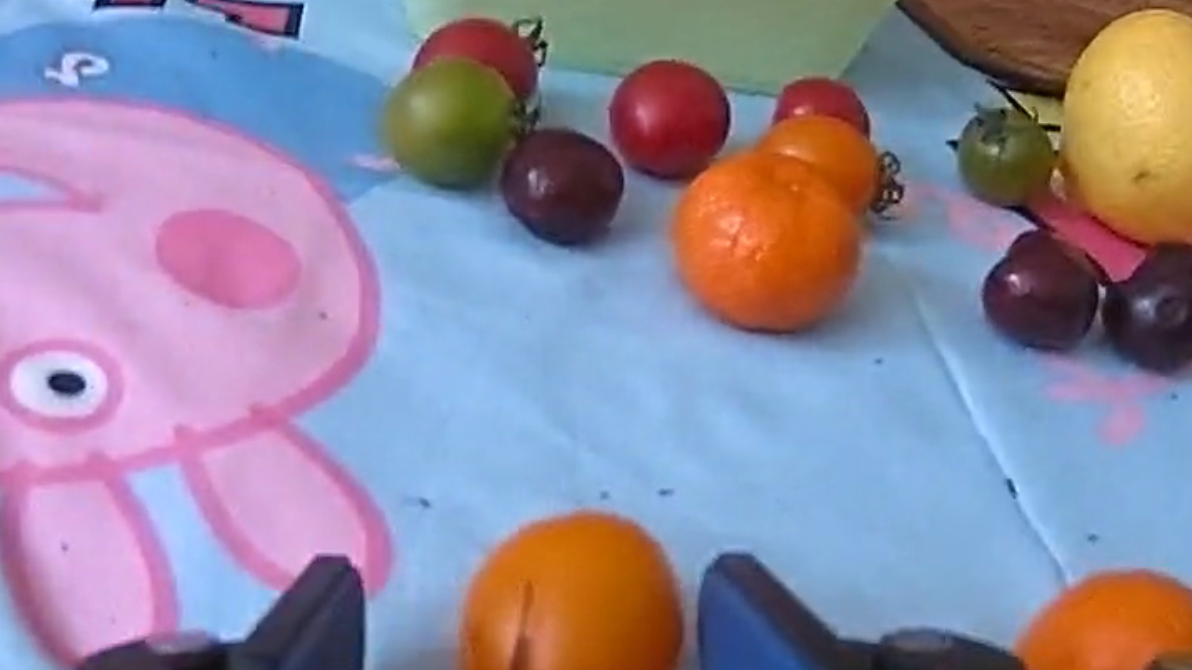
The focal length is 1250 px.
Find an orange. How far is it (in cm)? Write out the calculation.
Position in the image: (764, 237)
Edges: (696, 176), (831, 311)
Apparent size = sqrt((831 - 696)**2 + (311 - 176)**2) = 191 px
Actual size ~ 3.8 cm
Depth = focal length * actual size / apparent size = 1250 * 3.8 / 191 = 24.9 cm
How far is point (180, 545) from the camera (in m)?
0.181
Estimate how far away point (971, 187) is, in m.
0.326
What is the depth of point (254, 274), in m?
0.243
